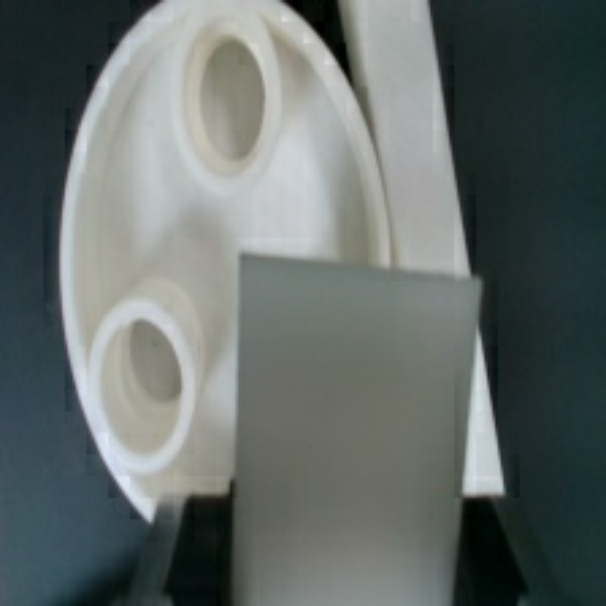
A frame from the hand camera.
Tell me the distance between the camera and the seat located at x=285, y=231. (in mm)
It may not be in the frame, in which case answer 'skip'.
151 mm
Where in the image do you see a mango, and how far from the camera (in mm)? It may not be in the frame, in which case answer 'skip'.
skip
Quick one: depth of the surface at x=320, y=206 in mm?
150 mm
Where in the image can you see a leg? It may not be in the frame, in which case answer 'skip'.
x=353, y=407
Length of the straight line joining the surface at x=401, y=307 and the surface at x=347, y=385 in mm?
13 mm
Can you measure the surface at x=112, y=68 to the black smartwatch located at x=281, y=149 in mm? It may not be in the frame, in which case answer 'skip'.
skip
